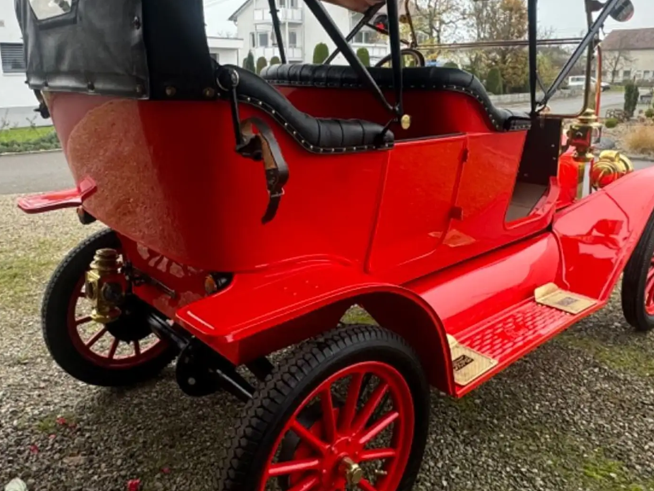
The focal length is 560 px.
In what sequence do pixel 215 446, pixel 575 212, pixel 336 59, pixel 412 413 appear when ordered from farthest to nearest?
pixel 336 59 > pixel 575 212 > pixel 215 446 > pixel 412 413

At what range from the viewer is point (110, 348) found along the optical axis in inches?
120

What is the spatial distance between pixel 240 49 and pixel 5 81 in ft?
58.6

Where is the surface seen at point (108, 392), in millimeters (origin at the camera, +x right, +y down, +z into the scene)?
(-1099, 726, 2851)

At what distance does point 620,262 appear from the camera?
3084 millimetres

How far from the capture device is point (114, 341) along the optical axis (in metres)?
2.76

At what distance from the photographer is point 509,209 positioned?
3.23 meters

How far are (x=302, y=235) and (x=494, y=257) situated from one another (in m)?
1.35

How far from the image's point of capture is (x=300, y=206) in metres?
1.89

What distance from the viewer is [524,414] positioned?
2.73 m

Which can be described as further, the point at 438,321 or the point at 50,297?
the point at 50,297

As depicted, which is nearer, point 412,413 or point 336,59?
point 412,413

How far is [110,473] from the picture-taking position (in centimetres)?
231

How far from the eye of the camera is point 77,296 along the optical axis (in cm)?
269

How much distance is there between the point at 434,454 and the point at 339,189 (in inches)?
48.5

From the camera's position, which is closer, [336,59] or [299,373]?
[299,373]

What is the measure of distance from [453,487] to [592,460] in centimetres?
62

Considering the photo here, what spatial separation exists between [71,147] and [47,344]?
3.20 ft

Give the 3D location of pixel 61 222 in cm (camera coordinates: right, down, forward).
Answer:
(-279, -25, 579)

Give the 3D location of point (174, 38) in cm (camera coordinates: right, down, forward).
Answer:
(-41, -55, 144)

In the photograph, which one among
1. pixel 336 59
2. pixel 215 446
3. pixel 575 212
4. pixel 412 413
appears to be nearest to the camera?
pixel 412 413

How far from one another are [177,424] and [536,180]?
2.36 meters

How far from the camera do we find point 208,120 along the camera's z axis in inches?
60.4
